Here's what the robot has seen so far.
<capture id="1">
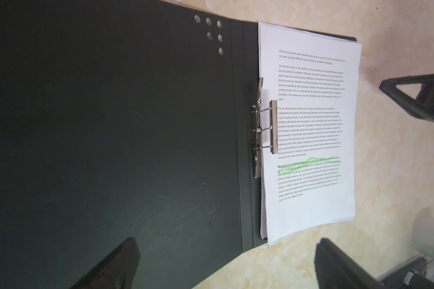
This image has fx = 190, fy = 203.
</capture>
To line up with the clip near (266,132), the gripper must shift right.
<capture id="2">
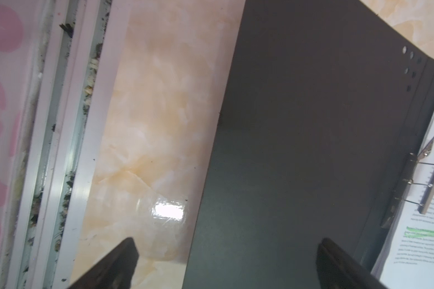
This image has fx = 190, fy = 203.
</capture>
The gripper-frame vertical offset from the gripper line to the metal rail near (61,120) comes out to 28 mm up.
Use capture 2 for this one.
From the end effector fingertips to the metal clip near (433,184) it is 282 mm.
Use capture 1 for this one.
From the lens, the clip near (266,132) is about 275 mm away.
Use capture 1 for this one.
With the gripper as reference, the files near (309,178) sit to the right.
